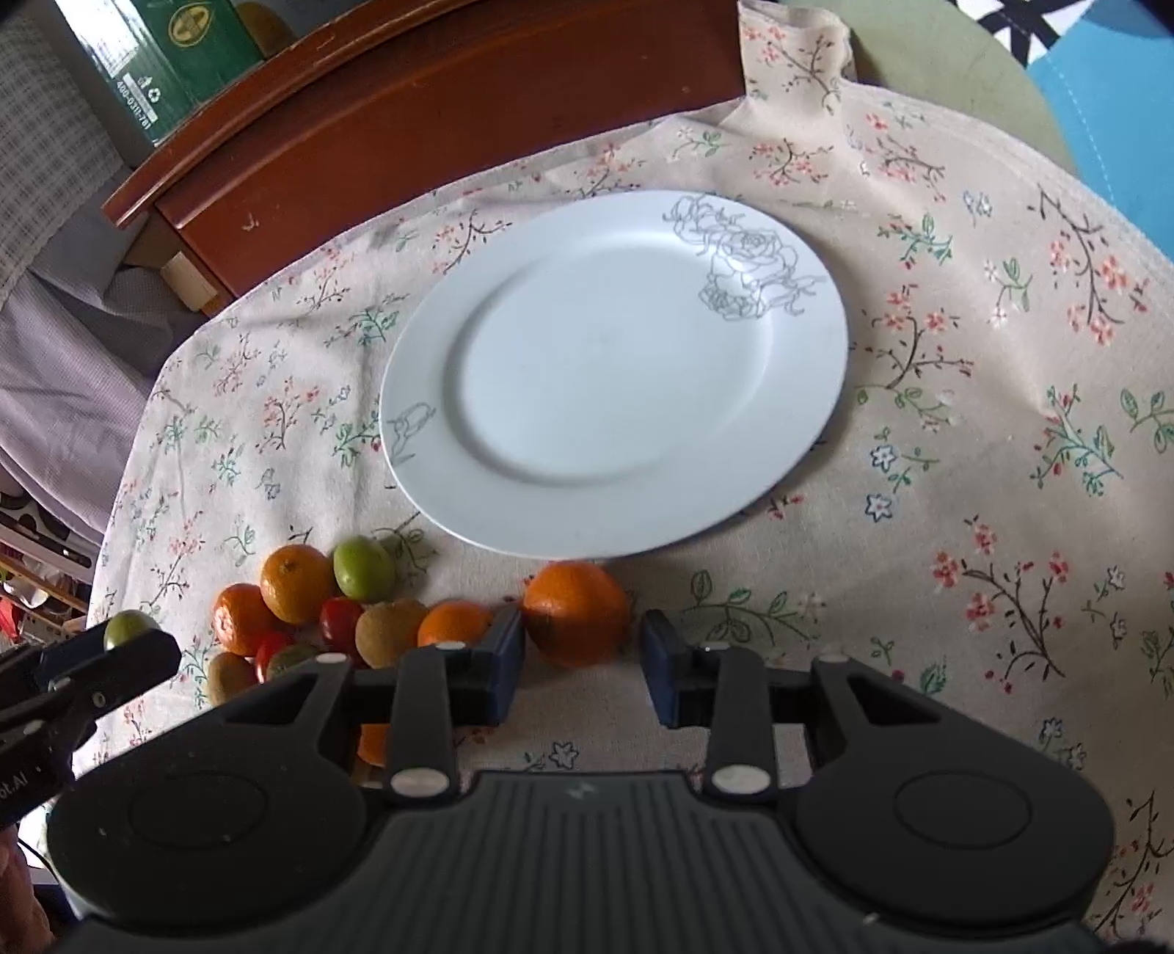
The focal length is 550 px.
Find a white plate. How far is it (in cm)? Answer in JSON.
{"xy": [629, 365], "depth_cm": 22.0}
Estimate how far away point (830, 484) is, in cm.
16.8
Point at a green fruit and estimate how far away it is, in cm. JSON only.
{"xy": [365, 568], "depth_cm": 19.8}
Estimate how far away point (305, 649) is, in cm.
18.1
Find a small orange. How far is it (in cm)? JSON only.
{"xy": [572, 607], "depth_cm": 14.0}
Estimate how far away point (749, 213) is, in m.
0.230
